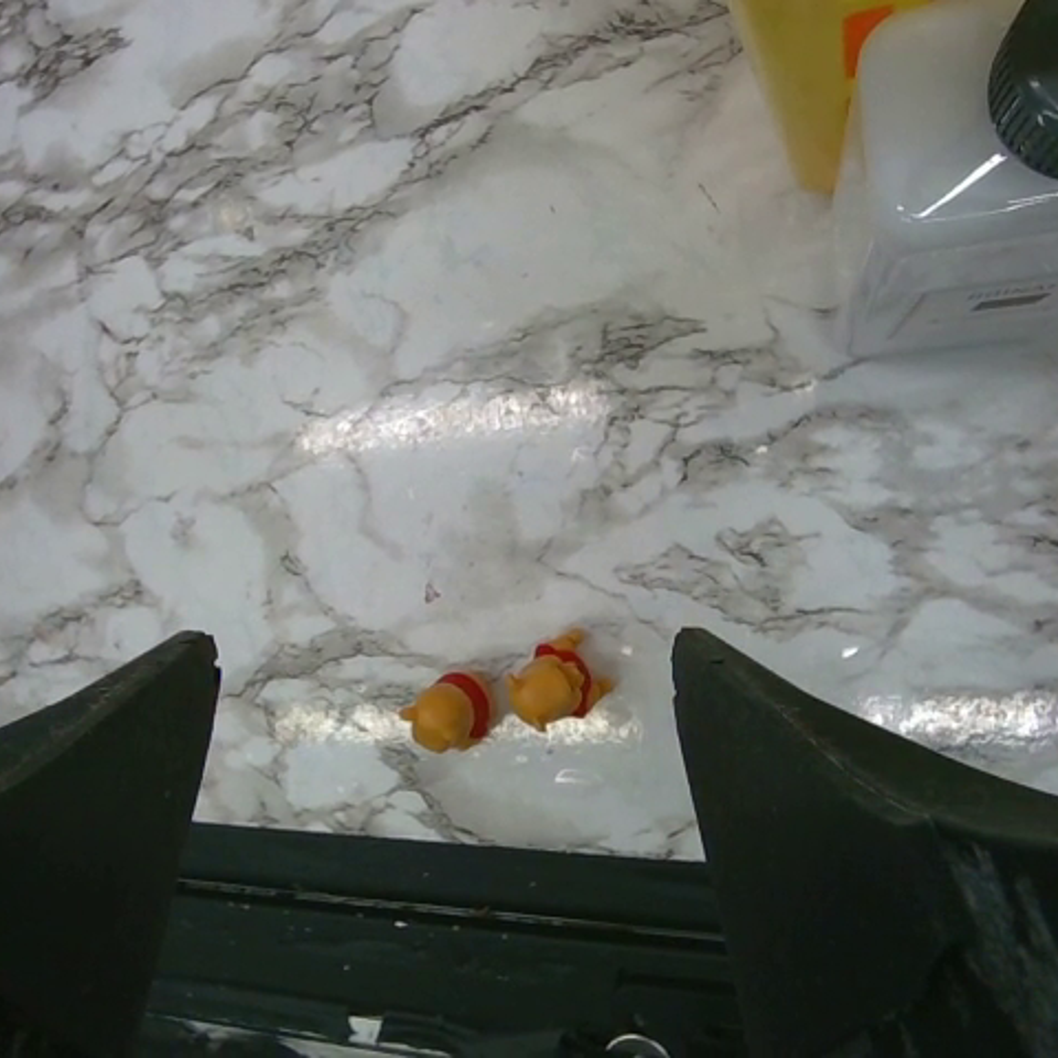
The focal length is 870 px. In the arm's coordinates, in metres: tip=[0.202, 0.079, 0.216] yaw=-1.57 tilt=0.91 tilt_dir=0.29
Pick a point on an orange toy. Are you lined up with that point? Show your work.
Orange toy: at (452, 715)
Going straight down, the gripper lands at: (639, 576)
Error right in the image ≈ -0.064 m
Error up in the image ≈ -0.050 m
Image right, in the arm's axes = (cos(yaw), sin(yaw)) = (cos(-1.57), sin(-1.57)) = (0.001, -1.000)
Image up, in the arm's axes = (-sin(yaw), cos(yaw)) = (1.000, 0.001)
Move = error right × image right + error up × image up = -0.064 × (0.001, -1.000) + (-0.050) × (1.000, 0.001) = (-0.050, 0.064) m
Goal = tip + move = (0.202, 0.079) + (-0.050, 0.064) = (0.152, 0.143) m
Distance to move = √((-0.050)² + 0.064²) = 0.081 m
Lined up (within 0.02 m)? 0.081 ≥ 0.02, so no
